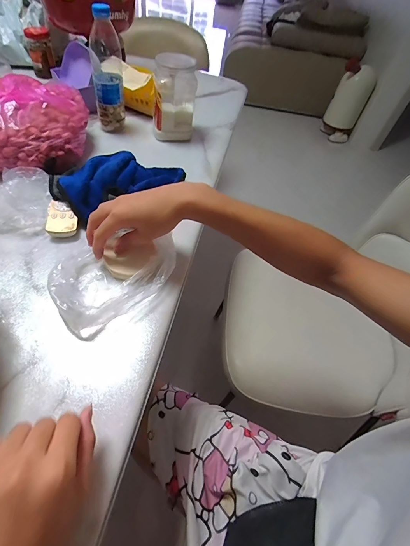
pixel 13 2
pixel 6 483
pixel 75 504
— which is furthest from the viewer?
pixel 13 2

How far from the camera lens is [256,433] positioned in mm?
577

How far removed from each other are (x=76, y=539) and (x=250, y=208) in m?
0.385

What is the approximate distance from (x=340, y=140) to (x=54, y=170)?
2.599 m

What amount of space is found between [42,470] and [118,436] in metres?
0.119

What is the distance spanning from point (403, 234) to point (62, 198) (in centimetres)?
91.8

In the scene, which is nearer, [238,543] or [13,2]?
[238,543]

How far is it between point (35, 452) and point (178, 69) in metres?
0.640

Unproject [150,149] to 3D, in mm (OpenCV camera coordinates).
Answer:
(-132, -296, 659)

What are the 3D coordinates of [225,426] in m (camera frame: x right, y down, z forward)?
(0.032, 0.271, 0.532)

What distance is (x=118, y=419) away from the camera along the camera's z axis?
313 millimetres

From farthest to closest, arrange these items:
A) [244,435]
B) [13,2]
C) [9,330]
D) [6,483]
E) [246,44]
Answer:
[246,44] > [13,2] > [244,435] > [9,330] > [6,483]

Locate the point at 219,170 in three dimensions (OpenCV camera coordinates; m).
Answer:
(0.027, -0.228, 0.625)

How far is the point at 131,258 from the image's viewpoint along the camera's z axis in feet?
1.320

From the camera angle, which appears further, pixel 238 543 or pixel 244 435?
pixel 244 435

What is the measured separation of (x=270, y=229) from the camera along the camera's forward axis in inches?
15.06

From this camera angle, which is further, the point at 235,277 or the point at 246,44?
the point at 246,44

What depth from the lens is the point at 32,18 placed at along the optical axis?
0.729 metres

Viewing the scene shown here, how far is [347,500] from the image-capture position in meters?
0.345

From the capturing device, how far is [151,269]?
0.407 meters

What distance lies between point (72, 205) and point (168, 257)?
7.51 inches

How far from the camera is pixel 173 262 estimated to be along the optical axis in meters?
0.411

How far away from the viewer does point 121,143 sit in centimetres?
64.2
